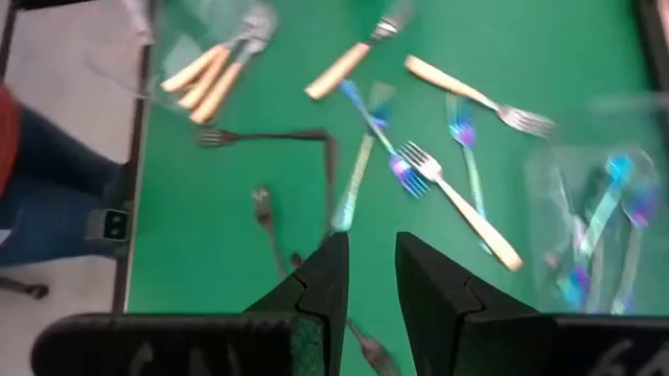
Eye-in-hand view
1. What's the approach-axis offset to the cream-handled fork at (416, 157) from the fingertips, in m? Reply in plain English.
Around 0.352 m forward.
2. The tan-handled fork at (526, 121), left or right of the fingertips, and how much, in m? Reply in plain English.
0.243 m right, approximately.
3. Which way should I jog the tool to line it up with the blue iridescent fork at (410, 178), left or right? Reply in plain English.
Hmm, right.
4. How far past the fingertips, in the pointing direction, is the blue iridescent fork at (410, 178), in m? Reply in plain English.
Estimated 0.338 m.
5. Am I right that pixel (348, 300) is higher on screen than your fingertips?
No.
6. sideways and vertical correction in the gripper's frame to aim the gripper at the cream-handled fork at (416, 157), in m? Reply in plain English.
Go 0.099 m right and 0.066 m down.
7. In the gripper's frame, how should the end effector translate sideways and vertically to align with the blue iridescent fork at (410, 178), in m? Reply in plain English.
It's 0.090 m right and 0.091 m down.
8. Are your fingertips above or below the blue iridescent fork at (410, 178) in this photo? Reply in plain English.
The fingertips appear below the blue iridescent fork at (410, 178) in the photo.
